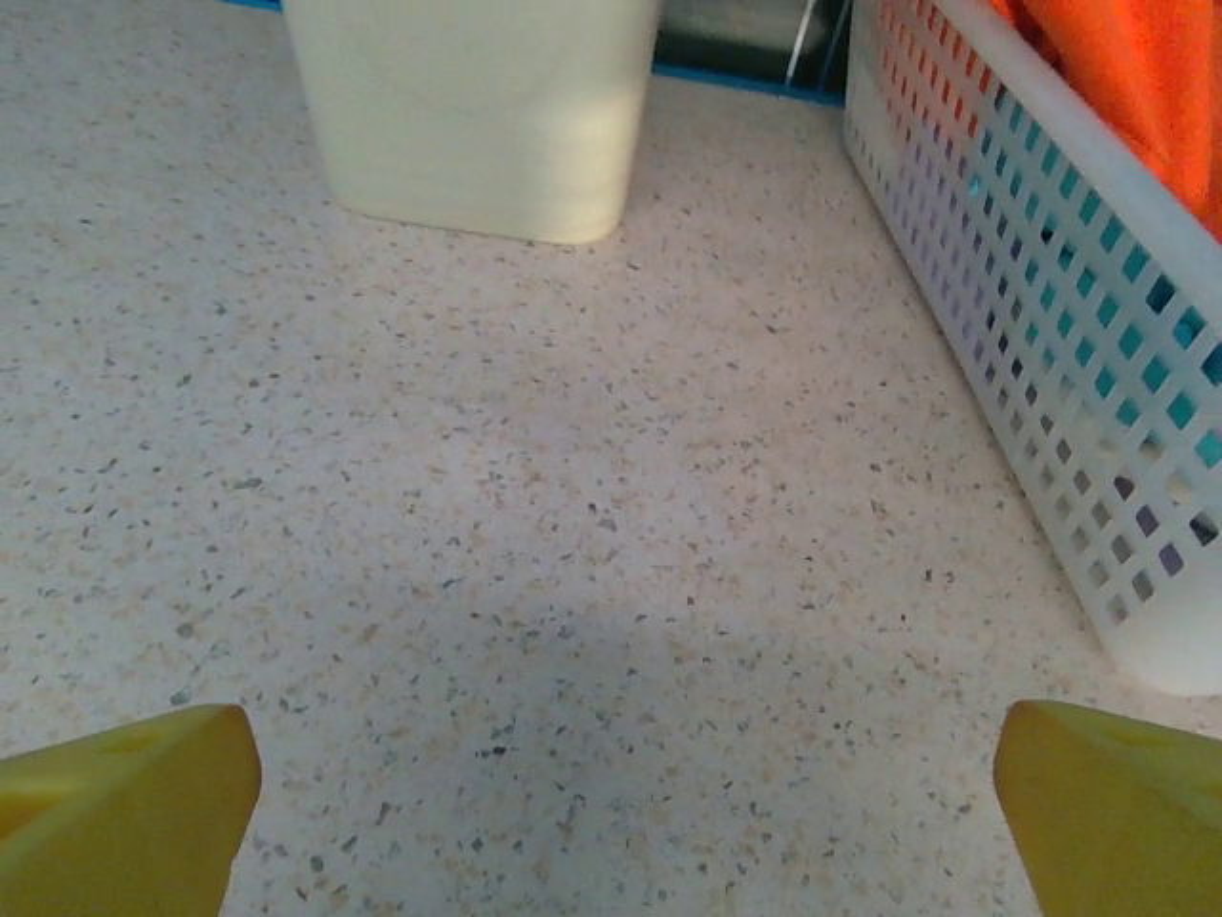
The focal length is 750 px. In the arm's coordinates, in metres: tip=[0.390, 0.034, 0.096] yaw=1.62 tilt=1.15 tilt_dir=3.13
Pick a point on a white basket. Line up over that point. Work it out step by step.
White basket: at (1072, 281)
Where the gripper would land: (569, 879)
Offset right in the image ~ 0.118 m
Offset up in the image ~ 0.124 m
Image right, in the arm's axes = (cos(yaw), sin(yaw)) = (cos(1.62), sin(1.62)) = (-0.049, 0.999)
Image up, in the arm's axes = (-sin(yaw), cos(yaw)) = (-0.999, -0.049)
Move = offset right * image right + offset up * image up = 0.118 * (-0.049, 0.999) + 0.124 * (-0.999, -0.049) = (-0.130, 0.112) m
Target = tip + move = (0.390, 0.034) + (-0.130, 0.112) = (0.260, 0.146) m
Distance to move = sqrt((-0.130)**2 + 0.112**2) = 0.172 m
Already lined up (within 0.02 m)? 0.172 >= 0.02, so no
